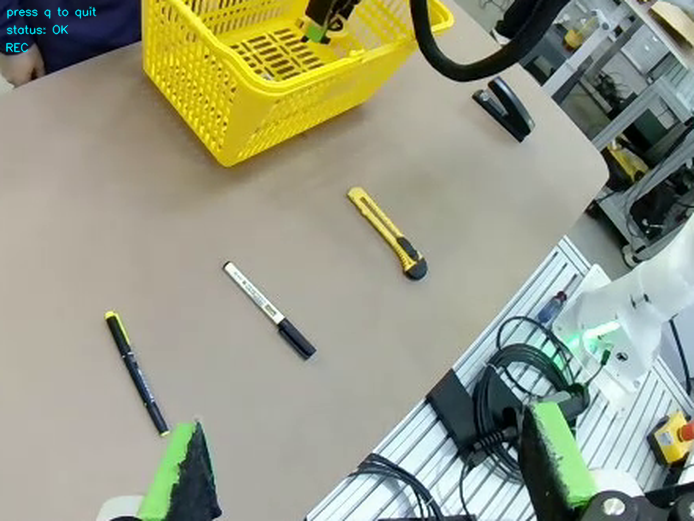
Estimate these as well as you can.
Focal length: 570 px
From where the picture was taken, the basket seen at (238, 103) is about 553 millimetres away.
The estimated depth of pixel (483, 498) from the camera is 782 millimetres.
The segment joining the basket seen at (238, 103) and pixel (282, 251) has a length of 185 millimetres.
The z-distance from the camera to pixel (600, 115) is 2953 millimetres.
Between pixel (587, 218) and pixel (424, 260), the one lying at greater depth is pixel (587, 218).
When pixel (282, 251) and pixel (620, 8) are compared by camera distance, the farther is pixel (620, 8).
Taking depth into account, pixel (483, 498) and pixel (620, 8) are 1983 millimetres apart.
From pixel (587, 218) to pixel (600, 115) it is 819 millimetres.
